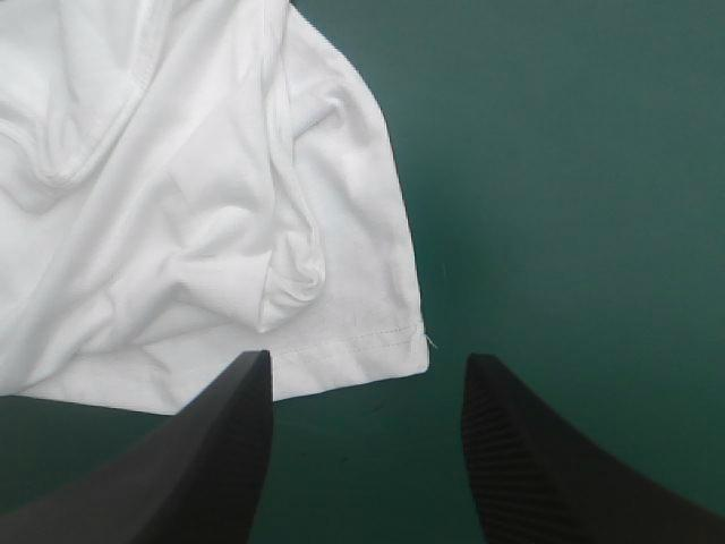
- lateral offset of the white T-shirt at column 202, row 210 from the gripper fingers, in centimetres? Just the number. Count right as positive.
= -7.2
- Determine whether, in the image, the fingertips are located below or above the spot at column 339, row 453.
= above
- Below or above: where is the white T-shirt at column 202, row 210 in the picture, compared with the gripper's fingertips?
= above
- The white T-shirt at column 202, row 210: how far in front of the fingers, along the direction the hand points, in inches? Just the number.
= 5.2
